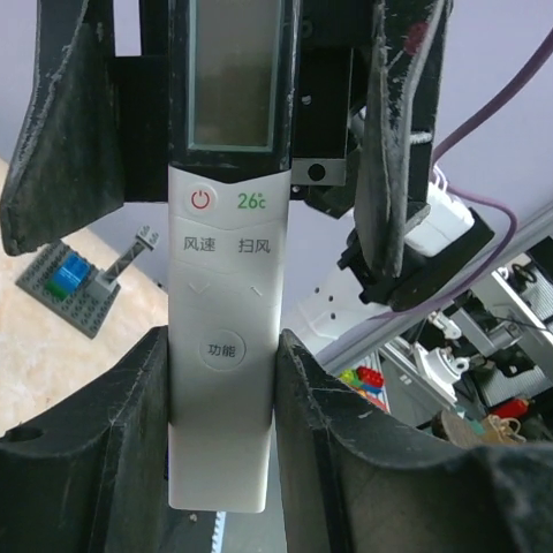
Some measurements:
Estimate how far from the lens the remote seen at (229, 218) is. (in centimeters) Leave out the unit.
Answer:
12.4
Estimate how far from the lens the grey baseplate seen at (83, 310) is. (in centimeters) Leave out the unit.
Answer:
70.8
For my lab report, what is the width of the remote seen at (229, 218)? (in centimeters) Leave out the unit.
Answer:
2.9
